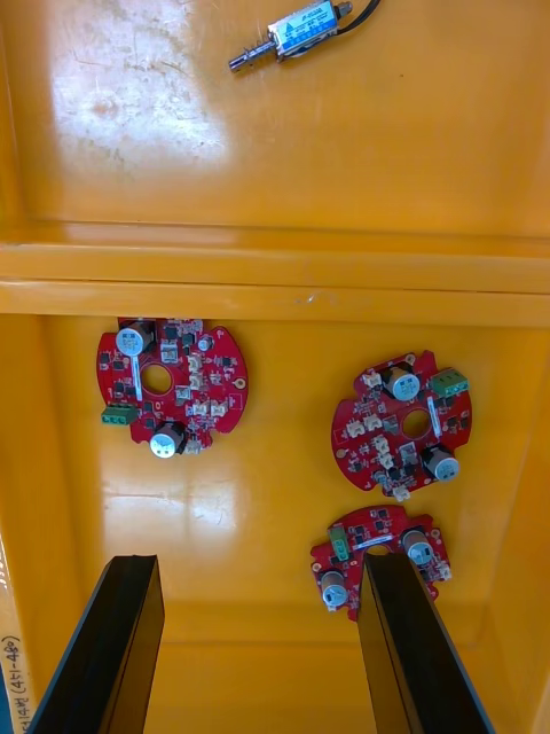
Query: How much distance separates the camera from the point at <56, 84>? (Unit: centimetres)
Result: The distance between the lens and the point at <56, 84> is 22.0 cm.
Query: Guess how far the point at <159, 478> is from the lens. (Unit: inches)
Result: Relative to the camera, the point at <159, 478> sits at a depth of 11.6 in.
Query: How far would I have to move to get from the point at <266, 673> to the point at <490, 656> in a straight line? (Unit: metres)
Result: Measured in 3D, the distance from the point at <266, 673> to the point at <490, 656> is 0.164 m.
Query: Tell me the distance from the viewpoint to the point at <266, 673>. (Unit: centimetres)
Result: Along the camera's viewing axis, the point at <266, 673> is 32.4 cm out.
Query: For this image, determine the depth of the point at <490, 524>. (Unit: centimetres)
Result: The distance from the camera to the point at <490, 524> is 30.8 cm.
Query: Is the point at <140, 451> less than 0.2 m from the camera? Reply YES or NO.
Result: NO.
